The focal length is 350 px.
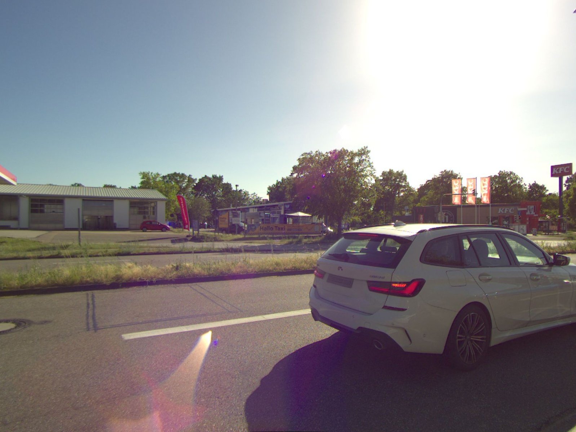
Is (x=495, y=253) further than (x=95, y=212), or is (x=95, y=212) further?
(x=95, y=212)

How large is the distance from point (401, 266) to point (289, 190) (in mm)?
28663

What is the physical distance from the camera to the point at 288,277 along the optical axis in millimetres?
8934

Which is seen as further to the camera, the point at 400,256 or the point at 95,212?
the point at 95,212

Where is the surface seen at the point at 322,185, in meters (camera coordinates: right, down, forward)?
(2.94, -2.53, 30.45)

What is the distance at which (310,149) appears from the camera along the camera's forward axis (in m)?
31.3

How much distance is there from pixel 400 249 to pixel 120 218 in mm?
55091

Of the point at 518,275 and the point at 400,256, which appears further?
the point at 518,275

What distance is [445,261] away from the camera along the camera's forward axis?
3.63 metres

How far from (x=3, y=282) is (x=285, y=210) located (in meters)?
39.7

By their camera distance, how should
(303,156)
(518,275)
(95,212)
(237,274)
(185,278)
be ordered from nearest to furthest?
(518,275) < (185,278) < (237,274) < (303,156) < (95,212)

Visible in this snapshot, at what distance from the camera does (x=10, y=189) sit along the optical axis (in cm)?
4559

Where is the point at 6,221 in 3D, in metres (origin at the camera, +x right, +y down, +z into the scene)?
(-36.00, 0.67, 45.63)

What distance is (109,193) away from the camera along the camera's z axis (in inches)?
2043

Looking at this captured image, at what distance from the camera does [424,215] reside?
254 ft

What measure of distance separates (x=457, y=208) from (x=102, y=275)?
78574 mm

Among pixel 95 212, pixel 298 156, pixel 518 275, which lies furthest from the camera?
pixel 95 212

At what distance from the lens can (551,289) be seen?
14.6ft

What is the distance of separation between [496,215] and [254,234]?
6061 centimetres

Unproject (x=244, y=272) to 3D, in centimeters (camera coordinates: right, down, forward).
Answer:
(-112, 141, 919)

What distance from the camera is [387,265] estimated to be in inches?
133

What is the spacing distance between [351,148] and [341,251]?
31.0 metres

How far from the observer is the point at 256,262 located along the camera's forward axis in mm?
9825
